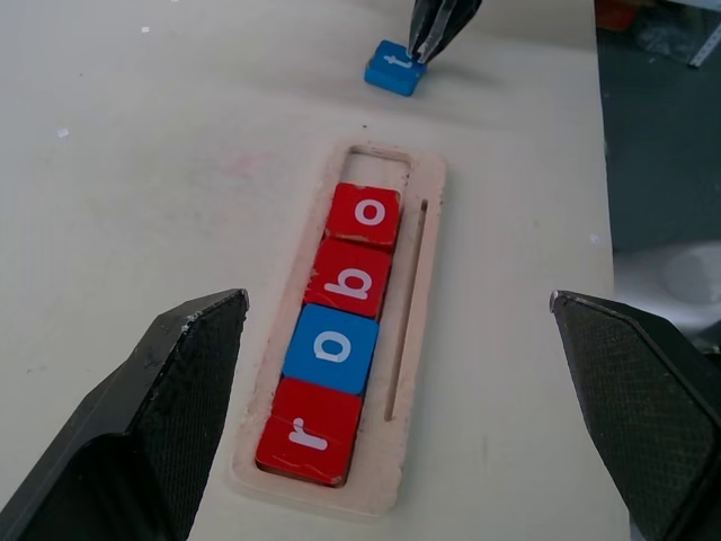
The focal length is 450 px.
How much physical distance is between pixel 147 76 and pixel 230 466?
21.3cm

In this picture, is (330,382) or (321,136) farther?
(321,136)

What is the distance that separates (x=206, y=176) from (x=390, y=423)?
0.15m

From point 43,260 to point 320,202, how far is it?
12.4cm

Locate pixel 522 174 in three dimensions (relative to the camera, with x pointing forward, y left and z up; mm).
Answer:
(236, -85, 52)

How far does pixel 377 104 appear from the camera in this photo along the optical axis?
0.830 ft

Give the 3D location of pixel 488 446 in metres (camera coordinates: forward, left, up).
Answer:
(0.167, -0.048, -0.066)

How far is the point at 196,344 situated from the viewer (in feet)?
0.24

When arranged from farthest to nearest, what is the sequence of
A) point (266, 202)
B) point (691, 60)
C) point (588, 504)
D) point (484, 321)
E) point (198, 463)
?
point (691, 60)
point (266, 202)
point (484, 321)
point (588, 504)
point (198, 463)

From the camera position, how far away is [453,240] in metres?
0.21

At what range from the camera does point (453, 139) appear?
24.5 centimetres

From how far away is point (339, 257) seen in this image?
192 mm

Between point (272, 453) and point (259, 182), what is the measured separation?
12.9cm

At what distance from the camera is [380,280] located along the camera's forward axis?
7.40 inches

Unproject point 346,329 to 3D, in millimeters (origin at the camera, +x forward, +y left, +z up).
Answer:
(176, 6, -23)

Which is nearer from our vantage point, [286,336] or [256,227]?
[286,336]

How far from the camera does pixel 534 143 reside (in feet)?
0.81

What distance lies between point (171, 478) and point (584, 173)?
0.804 ft

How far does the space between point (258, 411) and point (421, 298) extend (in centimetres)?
8.1

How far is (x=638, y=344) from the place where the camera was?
7.1cm

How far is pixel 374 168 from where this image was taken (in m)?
0.23

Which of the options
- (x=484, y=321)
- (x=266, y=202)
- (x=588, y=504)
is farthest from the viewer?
(x=266, y=202)

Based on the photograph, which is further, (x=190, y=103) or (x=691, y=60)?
(x=691, y=60)
